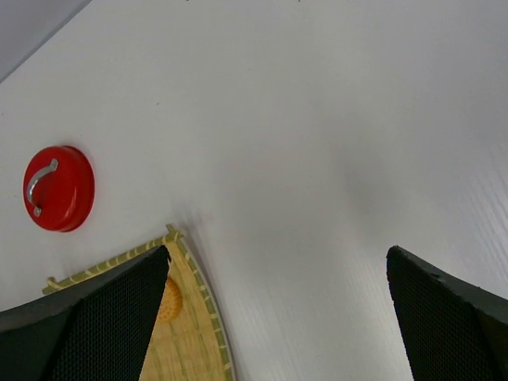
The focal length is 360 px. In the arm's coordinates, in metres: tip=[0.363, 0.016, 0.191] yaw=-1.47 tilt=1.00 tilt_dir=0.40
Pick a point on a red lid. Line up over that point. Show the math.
Red lid: pixel (57, 176)
Spot straight below the gripper: (363, 238)
Error right in the picture ≈ -0.359 m
Error up in the picture ≈ 0.068 m
Picture right, in the arm's axes = (cos(yaw), sin(yaw)) = (cos(-1.47), sin(-1.47)) = (0.101, -0.995)
Picture up, in the arm's axes = (-sin(yaw), cos(yaw)) = (0.995, 0.101)
Move = error right × picture right + error up × picture up = -0.359 × (0.101, -0.995) + 0.068 × (0.995, 0.101) = (0.031, 0.364) m
New position = tip + move = (0.363, 0.016) + (0.031, 0.364) = (0.394, 0.380) m
Distance to move = √(0.031² + 0.364²) = 0.365 m
Lined up before moving (within 0.02 m)? 0.365 ≥ 0.02, so no
